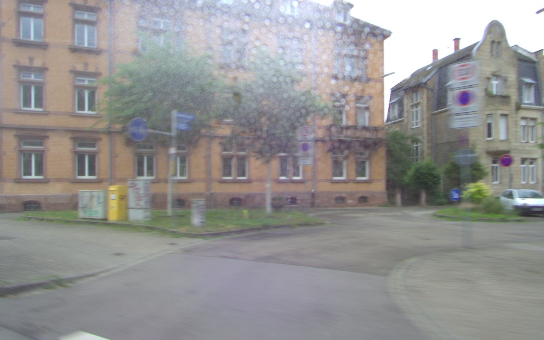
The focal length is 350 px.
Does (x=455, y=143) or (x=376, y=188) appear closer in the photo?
(x=376, y=188)

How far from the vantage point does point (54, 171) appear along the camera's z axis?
20.4 meters

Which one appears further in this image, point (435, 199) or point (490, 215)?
point (435, 199)

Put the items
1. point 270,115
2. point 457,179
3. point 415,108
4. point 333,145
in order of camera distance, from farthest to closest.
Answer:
point 415,108 → point 457,179 → point 333,145 → point 270,115

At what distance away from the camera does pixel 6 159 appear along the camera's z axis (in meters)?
19.7

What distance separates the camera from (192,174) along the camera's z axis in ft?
74.1

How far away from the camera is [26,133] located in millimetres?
20033

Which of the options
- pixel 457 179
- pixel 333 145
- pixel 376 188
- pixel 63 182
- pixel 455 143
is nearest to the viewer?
pixel 63 182

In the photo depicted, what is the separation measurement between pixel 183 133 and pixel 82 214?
4847 mm

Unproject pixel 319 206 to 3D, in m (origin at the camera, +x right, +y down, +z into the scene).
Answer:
(3.42, 2.51, 25.12)

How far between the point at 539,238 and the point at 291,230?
749 centimetres

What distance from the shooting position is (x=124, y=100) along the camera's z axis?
11958 mm

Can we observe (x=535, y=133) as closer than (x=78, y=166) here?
No

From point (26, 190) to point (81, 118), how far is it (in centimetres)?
488

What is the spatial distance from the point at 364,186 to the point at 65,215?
1967 centimetres

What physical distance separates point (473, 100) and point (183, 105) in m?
9.32

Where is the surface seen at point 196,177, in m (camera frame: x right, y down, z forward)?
(-4.81, 0.45, 22.66)

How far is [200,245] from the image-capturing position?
9031 millimetres

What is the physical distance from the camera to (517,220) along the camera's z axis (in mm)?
15883

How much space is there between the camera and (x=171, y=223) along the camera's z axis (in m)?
11.1

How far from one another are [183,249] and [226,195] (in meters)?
14.9

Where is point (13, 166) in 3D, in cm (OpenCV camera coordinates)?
(-1432, -16, 1979)

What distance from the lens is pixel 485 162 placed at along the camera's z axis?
3035cm
